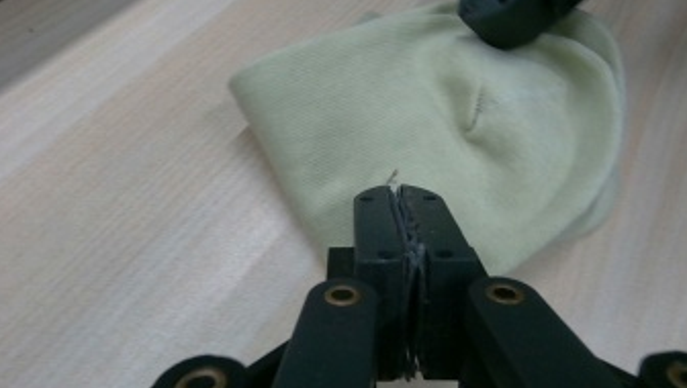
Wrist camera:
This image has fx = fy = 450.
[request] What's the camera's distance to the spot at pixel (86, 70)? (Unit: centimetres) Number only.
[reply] 13.9
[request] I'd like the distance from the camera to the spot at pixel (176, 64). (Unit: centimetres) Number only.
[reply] 14.3
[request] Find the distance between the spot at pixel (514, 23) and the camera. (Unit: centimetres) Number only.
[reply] 11.4
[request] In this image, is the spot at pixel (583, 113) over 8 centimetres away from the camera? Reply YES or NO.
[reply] YES
